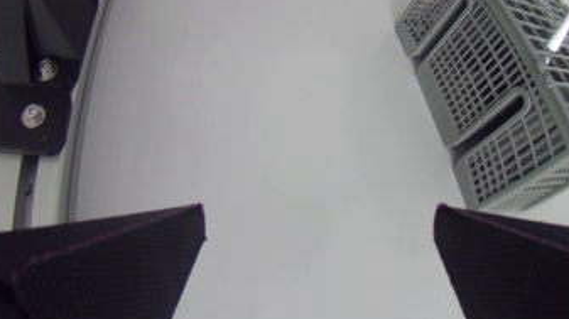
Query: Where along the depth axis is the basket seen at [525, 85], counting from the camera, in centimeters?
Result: 22.8
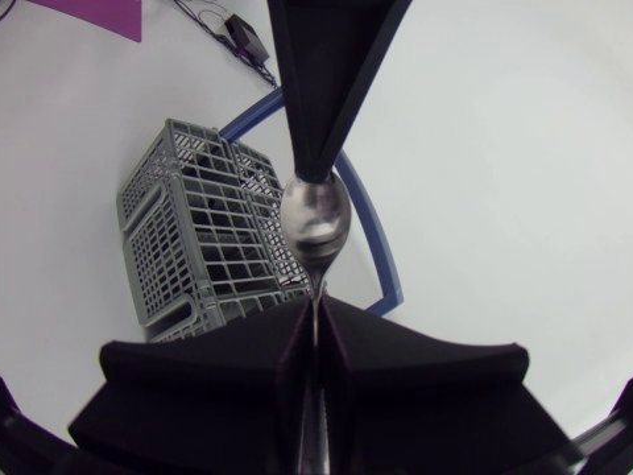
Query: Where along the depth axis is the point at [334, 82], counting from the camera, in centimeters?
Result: 7.7
